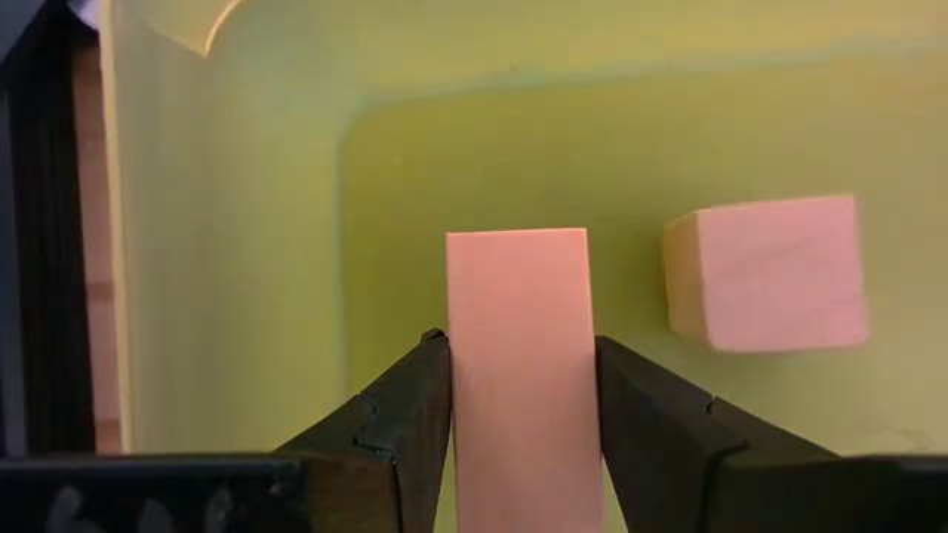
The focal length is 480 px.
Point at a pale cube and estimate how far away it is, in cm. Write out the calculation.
Position in the image: (763, 274)
Opposite edges: (757, 202), (771, 351)
Size in pixels = √((771 − 757)² + (351 − 202)²) = 150 px
Physical size ≈ 3.0 cm
Distance = focal length × physical size ÷ size in pixels = 480 × 3.0 ÷ 150 = 9.6 cm
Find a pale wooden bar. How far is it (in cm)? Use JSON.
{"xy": [519, 319], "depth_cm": 9.4}
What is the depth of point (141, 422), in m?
0.10
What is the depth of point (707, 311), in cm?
9.8
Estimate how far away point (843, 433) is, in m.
0.12
